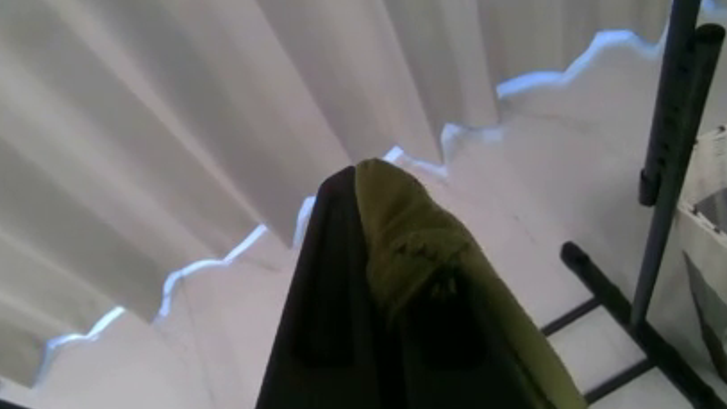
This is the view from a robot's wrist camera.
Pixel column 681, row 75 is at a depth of 1.9 feet.
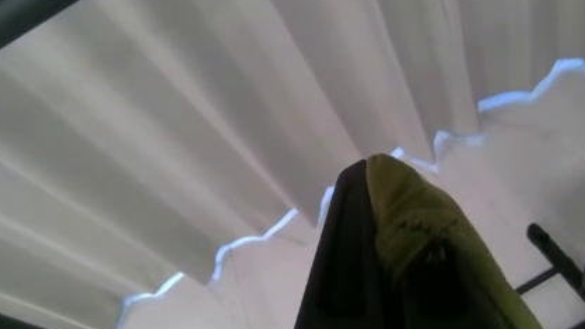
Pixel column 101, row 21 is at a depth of 3.1 feet.
